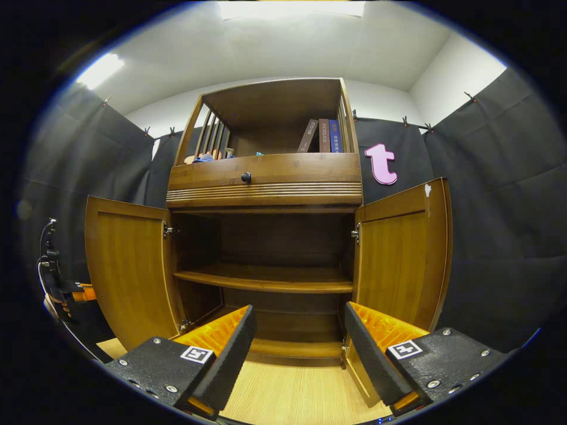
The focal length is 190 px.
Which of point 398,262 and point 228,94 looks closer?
point 398,262

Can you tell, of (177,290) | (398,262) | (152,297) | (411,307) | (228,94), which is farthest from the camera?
(228,94)

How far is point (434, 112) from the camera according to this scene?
137.6 cm

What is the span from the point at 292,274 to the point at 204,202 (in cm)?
39.4

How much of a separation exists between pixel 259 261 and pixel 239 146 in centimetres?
70.5

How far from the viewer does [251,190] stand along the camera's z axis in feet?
1.577

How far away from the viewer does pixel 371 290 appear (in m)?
0.326

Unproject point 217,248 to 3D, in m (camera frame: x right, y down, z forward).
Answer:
(-0.318, 0.190, 0.844)

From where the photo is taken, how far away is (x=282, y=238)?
0.845m

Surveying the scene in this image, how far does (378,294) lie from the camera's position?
290mm

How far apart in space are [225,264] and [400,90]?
3.226 metres

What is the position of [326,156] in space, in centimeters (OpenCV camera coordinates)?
(11.3, -17.3, 47.8)

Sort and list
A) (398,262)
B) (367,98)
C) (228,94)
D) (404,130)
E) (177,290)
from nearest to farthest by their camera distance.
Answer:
(398,262) < (177,290) < (228,94) < (404,130) < (367,98)

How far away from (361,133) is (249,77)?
78.49 inches

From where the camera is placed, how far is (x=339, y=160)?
0.468 meters

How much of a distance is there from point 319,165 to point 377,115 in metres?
1.989

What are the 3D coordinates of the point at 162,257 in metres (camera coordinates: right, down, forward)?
(-0.386, 0.157, 0.493)

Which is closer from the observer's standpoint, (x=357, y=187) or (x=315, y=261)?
(x=357, y=187)

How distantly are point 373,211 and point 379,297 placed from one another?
189 millimetres

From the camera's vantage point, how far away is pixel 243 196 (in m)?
0.481

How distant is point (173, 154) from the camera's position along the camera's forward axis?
1.010 meters

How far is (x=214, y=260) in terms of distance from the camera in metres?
0.805
